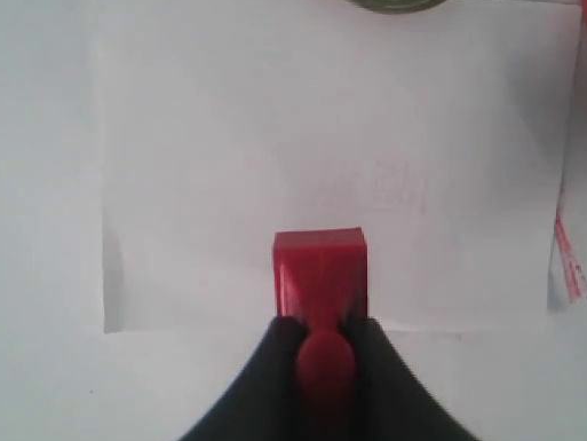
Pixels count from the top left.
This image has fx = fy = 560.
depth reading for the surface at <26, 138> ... 16.8 centimetres
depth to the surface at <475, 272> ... 18.2 centimetres
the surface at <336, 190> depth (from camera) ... 17.5 centimetres
